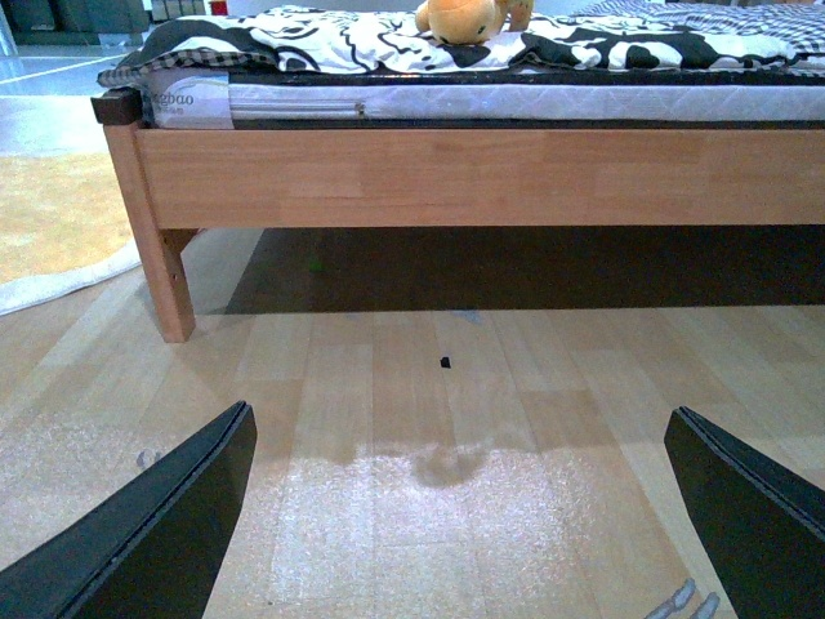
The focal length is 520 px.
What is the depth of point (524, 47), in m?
0.816
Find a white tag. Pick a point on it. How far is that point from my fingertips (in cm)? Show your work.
Where the fingertips would meet: at (457, 425), depth ≈ 10.2 cm
White tag: at (190, 97), depth ≈ 78.6 cm
Forward = object depth - fingertip depth = 78.6 - 10.2 = 68.4 cm
Right of the fingertips ≈ -35.1 cm
Down from the fingertips ≈ -35.9 cm
Total distance = √(forward² + right² + down²) = √(68.4² + (-35.1)² + (-35.9)²) = 84.8 cm
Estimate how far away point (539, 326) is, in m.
1.088
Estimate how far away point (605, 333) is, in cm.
107.2
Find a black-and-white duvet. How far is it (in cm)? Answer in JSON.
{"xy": [210, 48], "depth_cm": 76.2}
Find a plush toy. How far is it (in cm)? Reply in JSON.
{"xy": [459, 22], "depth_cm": 81.9}
